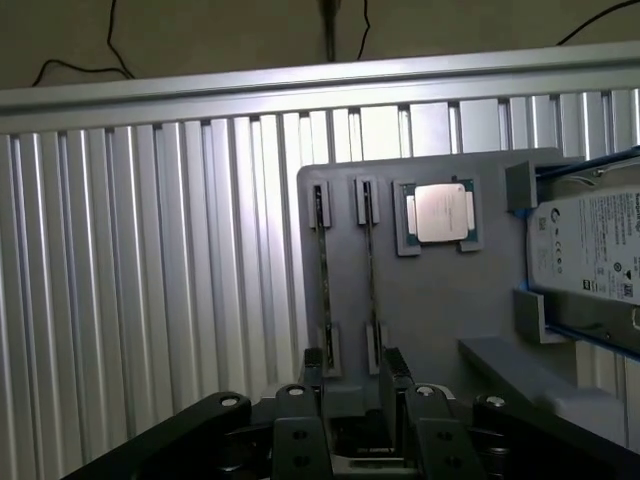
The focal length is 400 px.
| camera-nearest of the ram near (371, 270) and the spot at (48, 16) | The ram near (371, 270) |
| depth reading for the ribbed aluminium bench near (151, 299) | 13 inches |
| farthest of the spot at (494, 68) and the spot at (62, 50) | The spot at (62, 50) |
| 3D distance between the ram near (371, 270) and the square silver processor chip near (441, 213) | 3 inches |
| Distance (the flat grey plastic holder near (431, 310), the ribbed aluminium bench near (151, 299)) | 9 inches |
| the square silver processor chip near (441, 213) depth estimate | 11 inches |
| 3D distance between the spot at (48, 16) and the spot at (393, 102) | 52 inches |
